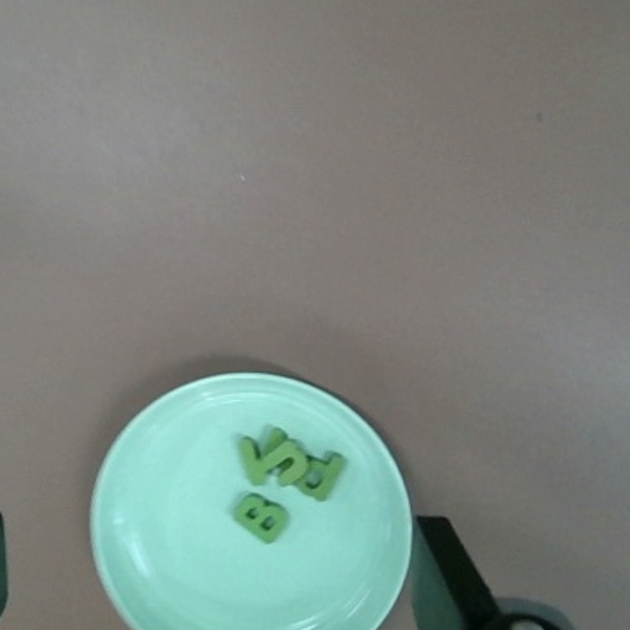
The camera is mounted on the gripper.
1. Could you tell me the side and height adjustment to line the gripper up with the green plate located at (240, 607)?
(A) right by 0.2 centimeters, then up by 17.1 centimeters
(B) right by 0.2 centimeters, then down by 17.1 centimeters
(B)
2. Is the gripper going to be short of the green plate even after moving 70 centimeters in the direction it points?
(A) Yes
(B) No
(B)
